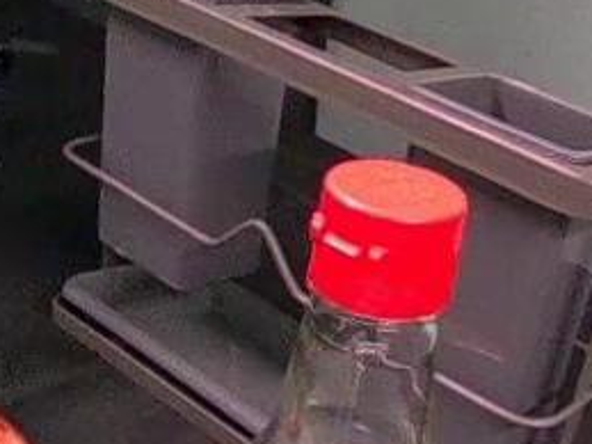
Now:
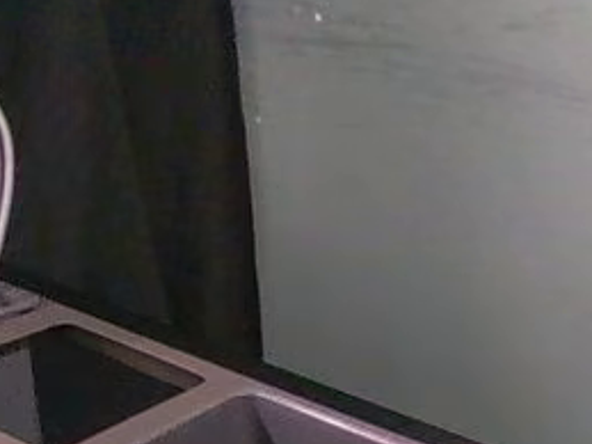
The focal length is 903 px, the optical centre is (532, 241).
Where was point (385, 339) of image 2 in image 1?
hidden
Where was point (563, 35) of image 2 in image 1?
out of view
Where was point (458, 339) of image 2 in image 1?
hidden
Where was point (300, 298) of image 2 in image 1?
[353, 135]
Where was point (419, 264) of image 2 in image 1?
hidden
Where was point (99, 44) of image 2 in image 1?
out of view
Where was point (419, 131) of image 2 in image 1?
out of view
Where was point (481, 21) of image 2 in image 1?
out of view
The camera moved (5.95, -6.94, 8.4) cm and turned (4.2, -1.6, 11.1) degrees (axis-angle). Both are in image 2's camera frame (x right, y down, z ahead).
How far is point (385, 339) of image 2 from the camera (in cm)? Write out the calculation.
Match in image 1: hidden, so can't triangulate
Depth ≈ 93.5 cm
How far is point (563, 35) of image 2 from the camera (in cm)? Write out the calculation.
Match in image 1: out of view, so can't triangulate
Depth ≈ 74.1 cm
